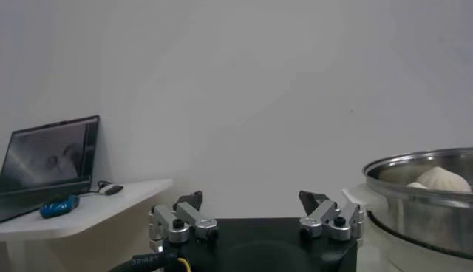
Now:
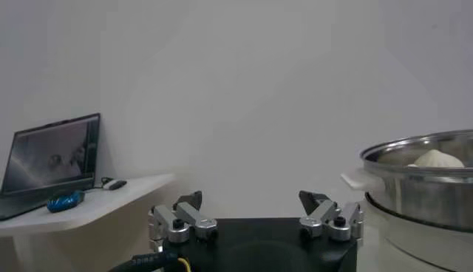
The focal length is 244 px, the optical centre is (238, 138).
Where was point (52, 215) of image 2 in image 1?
[45, 221]
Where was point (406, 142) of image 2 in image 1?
[410, 157]
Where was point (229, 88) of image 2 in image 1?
[230, 94]
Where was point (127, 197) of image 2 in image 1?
[123, 204]
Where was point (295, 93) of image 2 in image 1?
[298, 102]
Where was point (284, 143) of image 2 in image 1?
[285, 152]
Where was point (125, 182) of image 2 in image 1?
[121, 187]
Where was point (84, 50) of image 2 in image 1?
[86, 51]
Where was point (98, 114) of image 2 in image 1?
[97, 117]
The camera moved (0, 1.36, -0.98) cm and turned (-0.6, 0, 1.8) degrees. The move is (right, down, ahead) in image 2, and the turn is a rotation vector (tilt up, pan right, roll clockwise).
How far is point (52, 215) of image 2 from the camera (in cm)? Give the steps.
Same point in image 1: (45, 221)
Lens distortion: small
With the camera's turn undone = (45, 221) rotated by (0.6, 0, -1.8) degrees = (48, 224)
Parallax in y = 224 - 215 = 9 px, too small to triangulate
Depth by eye ≈ 44.5 cm
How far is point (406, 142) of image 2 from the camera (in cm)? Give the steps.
Same point in image 1: (410, 157)
Lens distortion: small
With the camera's turn undone = (410, 157) rotated by (0.6, 0, -1.8) degrees = (410, 149)
Parallax in y = 149 - 142 = 7 px, too small to triangulate
Depth by eye ≈ 47.5 cm
